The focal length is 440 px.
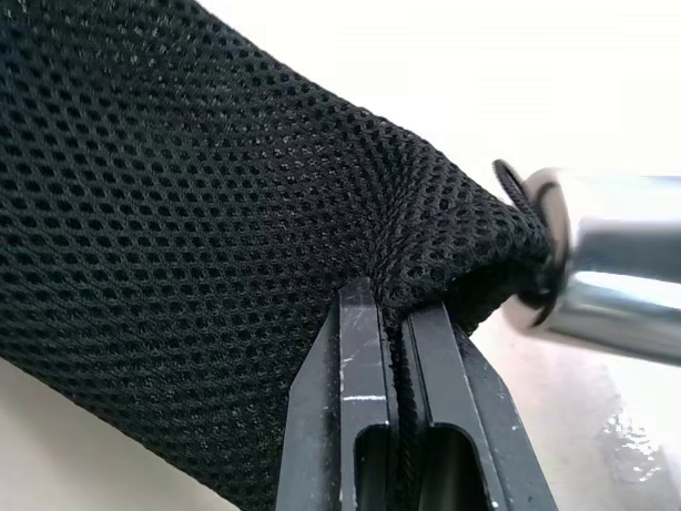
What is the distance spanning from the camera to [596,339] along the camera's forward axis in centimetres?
8.7

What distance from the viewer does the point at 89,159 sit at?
93mm

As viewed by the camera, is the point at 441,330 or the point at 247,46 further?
the point at 247,46

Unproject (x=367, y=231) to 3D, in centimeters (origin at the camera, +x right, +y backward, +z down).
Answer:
(0.6, -10.2, -0.6)

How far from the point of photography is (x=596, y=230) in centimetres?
9.5

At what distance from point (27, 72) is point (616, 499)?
0.314 metres

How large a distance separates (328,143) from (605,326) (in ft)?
0.238

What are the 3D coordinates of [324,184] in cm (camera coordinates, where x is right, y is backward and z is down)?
(-0.4, -10.7, -1.7)

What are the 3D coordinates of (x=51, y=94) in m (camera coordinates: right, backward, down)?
(-0.062, -0.092, -0.035)

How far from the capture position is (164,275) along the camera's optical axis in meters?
0.092

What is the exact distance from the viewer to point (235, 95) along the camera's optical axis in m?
0.108

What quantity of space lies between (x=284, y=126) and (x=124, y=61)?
0.039 m

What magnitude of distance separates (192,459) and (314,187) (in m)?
0.065

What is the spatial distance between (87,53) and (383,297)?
0.085m

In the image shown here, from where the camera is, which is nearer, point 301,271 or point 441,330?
point 441,330

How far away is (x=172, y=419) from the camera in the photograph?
86 mm

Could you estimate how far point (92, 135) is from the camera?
94 mm

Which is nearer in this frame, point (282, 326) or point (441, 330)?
point (441, 330)

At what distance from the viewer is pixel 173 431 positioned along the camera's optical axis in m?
0.086

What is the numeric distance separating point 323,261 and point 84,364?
0.054m

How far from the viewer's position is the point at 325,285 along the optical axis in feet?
0.329
